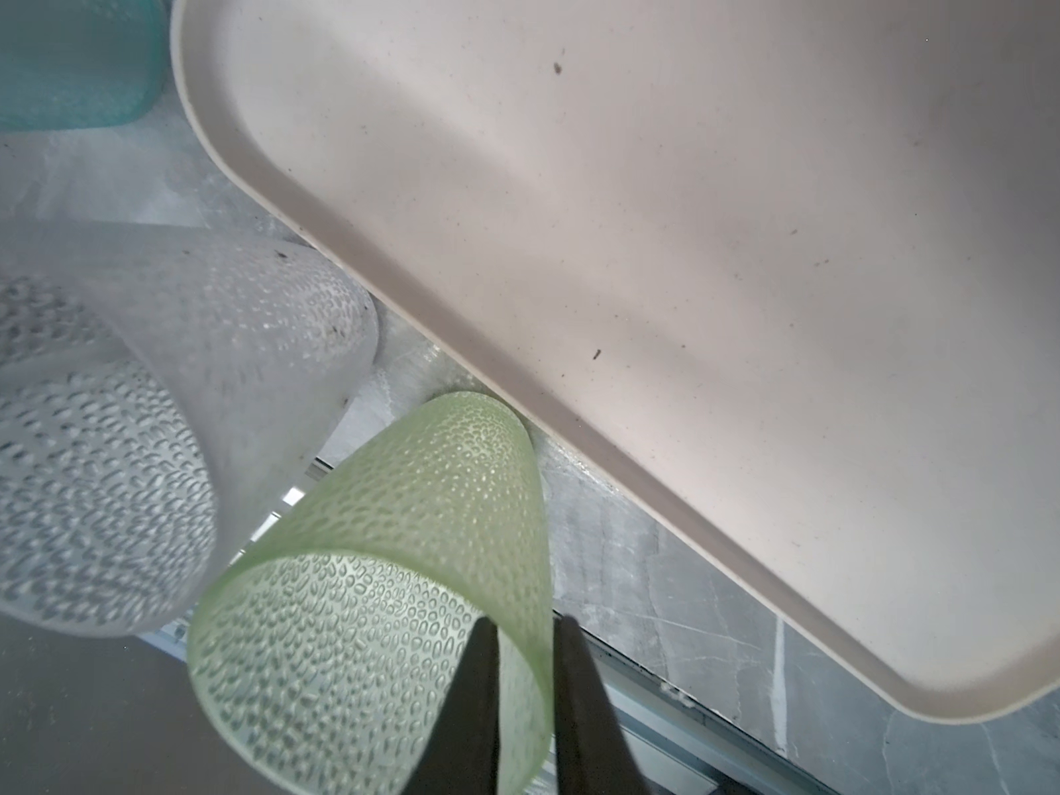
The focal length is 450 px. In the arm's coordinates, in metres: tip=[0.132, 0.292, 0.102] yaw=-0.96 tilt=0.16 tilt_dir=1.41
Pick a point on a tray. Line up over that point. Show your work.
Tray: pixel (792, 244)
Spot straight below the gripper: (553, 437)
Error right in the image ≈ 0.076 m
Error up in the image ≈ 0.070 m
Image right, in the arm's axes = (cos(yaw), sin(yaw)) = (cos(-0.96), sin(-0.96)) = (0.574, -0.819)
Image up, in the arm's axes = (-sin(yaw), cos(yaw)) = (0.819, 0.574)
Move = error right × image right + error up × image up = 0.076 × (0.574, -0.819) + 0.070 × (0.819, 0.574) = (0.101, -0.022) m
Target = tip + move = (0.132, 0.292) + (0.101, -0.022) = (0.233, 0.270) m
Distance to move = √(0.101² + (-0.022)²) = 0.103 m
Lined up before moving (within 0.02 m)? 0.103 ≥ 0.02, so no
